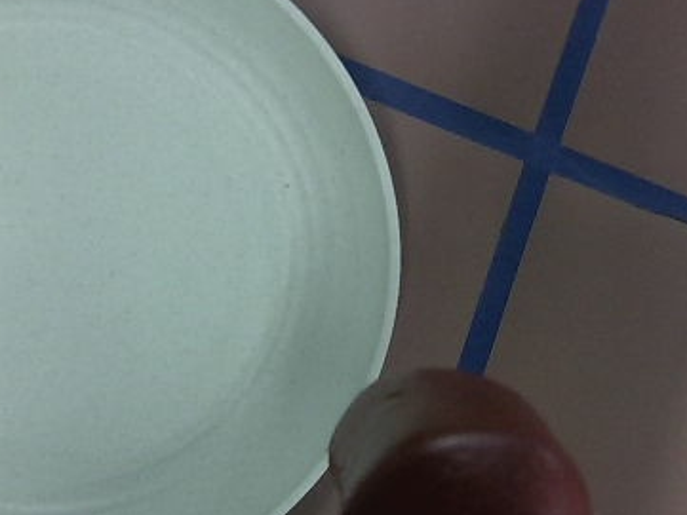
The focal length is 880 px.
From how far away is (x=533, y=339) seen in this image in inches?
11.71

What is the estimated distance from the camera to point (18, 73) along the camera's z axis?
0.263m

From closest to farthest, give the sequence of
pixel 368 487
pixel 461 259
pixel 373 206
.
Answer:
pixel 368 487
pixel 373 206
pixel 461 259

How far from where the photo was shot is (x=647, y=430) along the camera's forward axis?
0.306 metres

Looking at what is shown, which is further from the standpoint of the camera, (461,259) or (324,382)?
(461,259)

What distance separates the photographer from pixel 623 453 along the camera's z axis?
305 millimetres

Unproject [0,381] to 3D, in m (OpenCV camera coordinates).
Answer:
(-0.101, 0.037, 0.266)

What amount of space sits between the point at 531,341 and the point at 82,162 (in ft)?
0.509

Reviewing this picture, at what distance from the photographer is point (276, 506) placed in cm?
26.3

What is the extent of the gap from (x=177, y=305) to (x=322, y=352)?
4.6 cm

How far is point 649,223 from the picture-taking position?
30.3 cm

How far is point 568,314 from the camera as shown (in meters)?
0.299

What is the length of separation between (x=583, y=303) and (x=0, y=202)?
0.188 meters

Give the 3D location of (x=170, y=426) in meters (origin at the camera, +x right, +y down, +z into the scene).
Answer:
(-0.053, 0.052, 0.274)

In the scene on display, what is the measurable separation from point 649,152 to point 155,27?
169mm

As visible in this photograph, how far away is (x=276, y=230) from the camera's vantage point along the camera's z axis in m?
0.276

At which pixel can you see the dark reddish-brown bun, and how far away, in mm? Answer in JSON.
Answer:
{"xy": [457, 502], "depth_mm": 136}

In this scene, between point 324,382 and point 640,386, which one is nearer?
point 324,382

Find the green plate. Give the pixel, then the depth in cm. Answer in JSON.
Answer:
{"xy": [54, 242], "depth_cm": 26.7}
